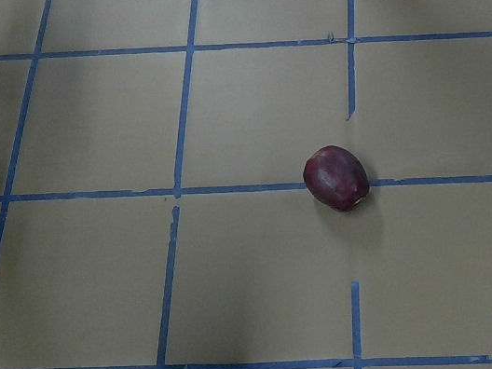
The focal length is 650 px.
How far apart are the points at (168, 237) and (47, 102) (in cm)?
29.9
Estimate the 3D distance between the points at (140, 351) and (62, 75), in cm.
45.0
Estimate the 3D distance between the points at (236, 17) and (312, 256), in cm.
41.3
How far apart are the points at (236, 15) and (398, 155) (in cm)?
34.9
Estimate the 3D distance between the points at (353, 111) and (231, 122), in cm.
17.7
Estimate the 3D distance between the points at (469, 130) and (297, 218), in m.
0.268
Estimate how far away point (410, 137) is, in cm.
90.7
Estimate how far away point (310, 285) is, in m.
0.830
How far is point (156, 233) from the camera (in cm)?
86.9
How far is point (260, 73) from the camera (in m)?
0.968
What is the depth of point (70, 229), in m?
0.877
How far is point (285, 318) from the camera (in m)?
0.815
